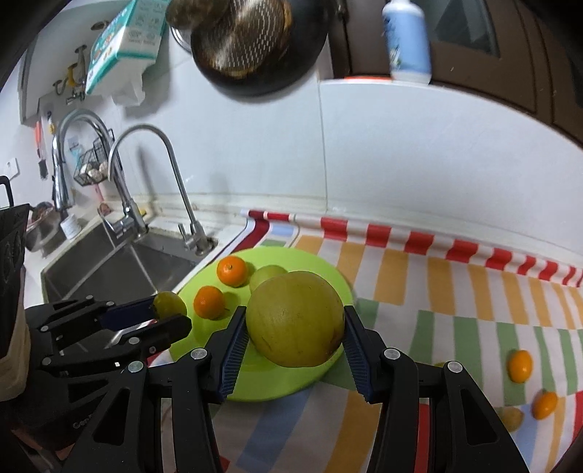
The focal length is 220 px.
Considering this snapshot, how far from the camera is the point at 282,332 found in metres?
0.094

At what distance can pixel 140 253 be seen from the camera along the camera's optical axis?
0.449m

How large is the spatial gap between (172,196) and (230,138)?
0.262 metres

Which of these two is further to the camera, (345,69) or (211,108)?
(211,108)

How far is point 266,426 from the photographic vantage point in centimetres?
15.1

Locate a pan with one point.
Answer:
(255, 44)

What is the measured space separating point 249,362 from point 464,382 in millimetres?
196

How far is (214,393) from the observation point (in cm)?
6.3

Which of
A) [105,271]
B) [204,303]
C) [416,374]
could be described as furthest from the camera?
[105,271]

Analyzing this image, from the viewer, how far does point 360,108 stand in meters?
0.245

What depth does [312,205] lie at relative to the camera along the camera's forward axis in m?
0.368

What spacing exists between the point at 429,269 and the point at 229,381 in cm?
30.3

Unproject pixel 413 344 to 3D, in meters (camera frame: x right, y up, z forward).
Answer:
(0.125, -0.100, 0.199)

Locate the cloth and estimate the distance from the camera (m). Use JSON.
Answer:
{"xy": [456, 309], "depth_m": 0.221}

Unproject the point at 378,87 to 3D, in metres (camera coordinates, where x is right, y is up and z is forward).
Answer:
(0.107, 0.209, 0.217)

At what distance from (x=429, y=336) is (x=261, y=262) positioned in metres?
0.239

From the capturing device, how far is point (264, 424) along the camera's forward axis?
15.3cm

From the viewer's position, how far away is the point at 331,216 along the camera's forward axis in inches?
13.66

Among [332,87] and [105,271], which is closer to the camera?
[332,87]

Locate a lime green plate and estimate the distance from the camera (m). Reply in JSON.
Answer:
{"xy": [292, 382], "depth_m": 0.172}

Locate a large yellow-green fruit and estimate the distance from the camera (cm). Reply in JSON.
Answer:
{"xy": [295, 324], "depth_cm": 9.3}
